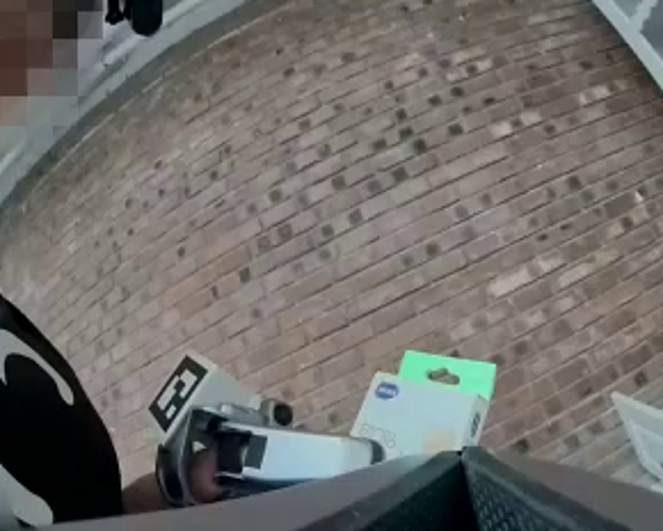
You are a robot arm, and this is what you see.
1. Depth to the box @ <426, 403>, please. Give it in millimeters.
197 millimeters.
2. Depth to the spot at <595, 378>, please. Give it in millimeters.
690 millimeters.
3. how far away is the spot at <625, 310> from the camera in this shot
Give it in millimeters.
686 millimeters.
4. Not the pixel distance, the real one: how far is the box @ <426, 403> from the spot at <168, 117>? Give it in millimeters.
1465 millimeters.
